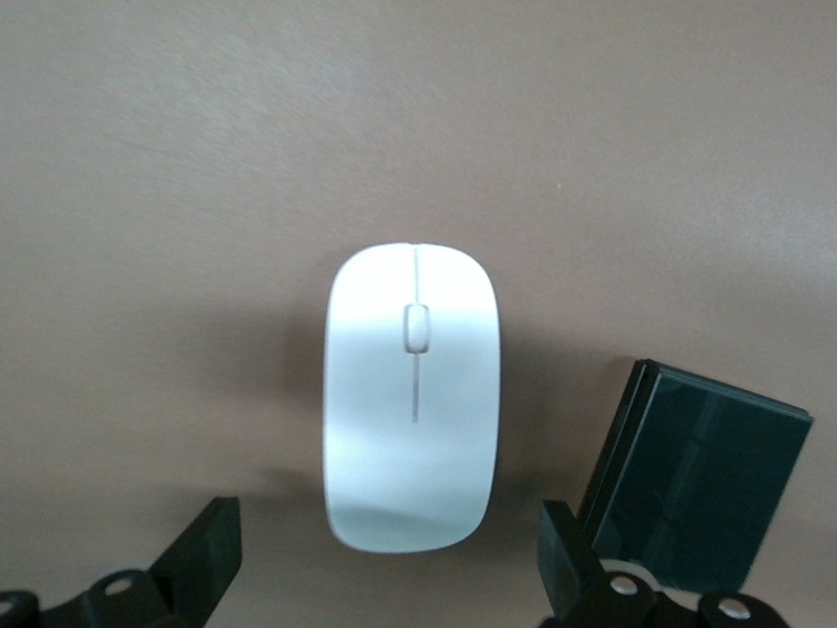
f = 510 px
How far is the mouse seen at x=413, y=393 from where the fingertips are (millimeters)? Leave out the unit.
42
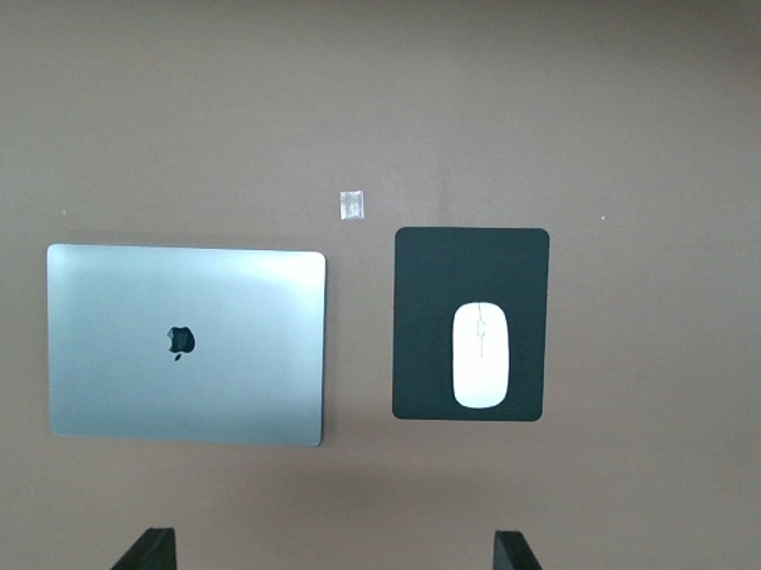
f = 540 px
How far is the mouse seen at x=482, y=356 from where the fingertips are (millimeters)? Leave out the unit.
430
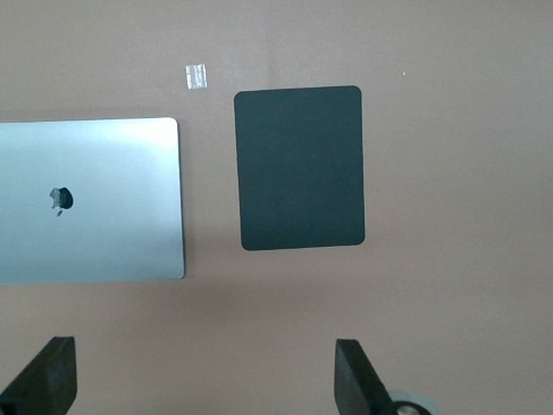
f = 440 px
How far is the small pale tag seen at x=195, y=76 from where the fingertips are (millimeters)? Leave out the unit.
438
